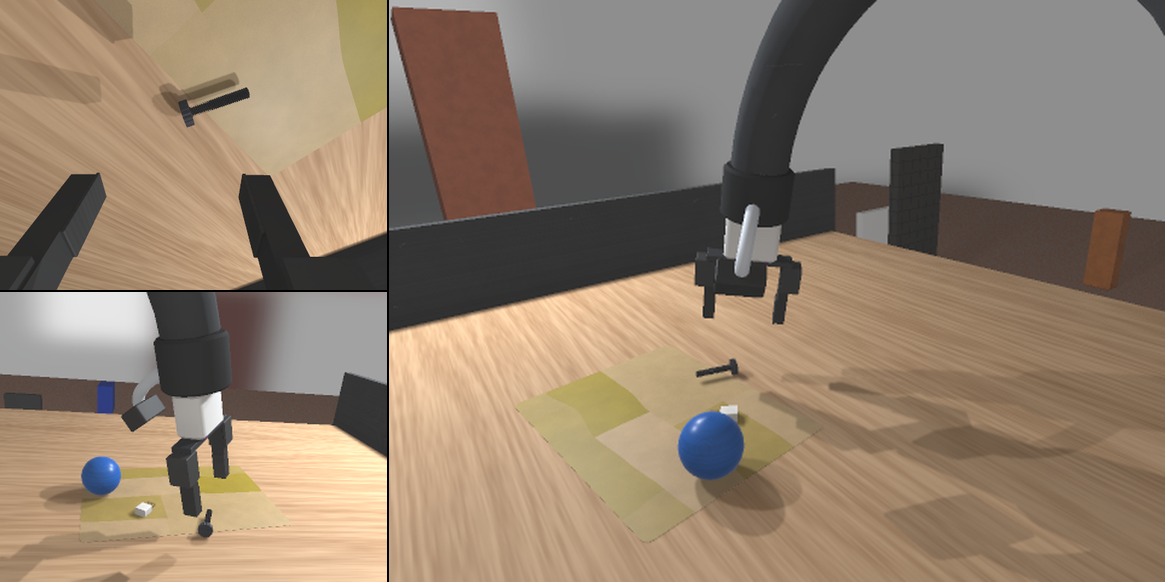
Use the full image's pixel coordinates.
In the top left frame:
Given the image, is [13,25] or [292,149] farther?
[292,149]

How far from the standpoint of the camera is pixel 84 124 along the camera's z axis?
0.152 metres

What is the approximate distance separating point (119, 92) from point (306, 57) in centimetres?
13.3

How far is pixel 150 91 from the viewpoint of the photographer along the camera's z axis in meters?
0.144

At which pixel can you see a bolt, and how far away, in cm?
(210, 105), 14.5 cm

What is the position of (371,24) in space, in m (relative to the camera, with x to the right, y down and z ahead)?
(0.119, -0.080, 0.139)

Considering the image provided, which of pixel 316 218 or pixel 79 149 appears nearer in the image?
pixel 79 149

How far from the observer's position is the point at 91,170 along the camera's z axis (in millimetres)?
181

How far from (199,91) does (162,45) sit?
1.58 inches

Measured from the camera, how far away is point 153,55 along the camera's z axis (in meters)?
0.129

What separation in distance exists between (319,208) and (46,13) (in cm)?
35.1

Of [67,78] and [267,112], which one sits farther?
[267,112]

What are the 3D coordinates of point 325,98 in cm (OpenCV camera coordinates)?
(10.8, -3.9, 17.1)

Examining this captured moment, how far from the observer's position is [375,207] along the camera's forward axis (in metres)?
0.318

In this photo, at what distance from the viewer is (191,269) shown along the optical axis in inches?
14.06

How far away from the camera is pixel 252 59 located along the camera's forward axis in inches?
5.55

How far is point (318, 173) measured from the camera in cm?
23.8

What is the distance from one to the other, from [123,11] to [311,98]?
150mm
